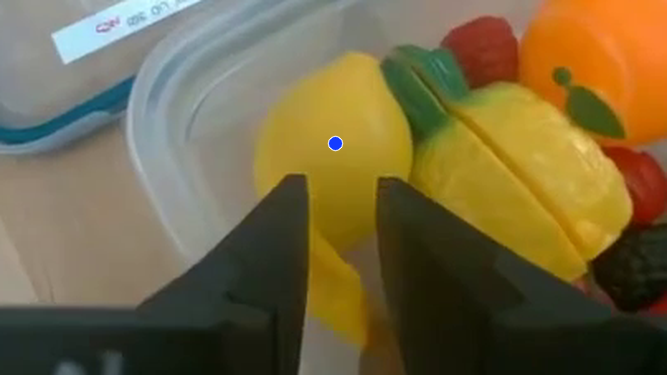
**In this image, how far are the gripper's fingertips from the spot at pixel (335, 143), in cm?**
3.0 cm

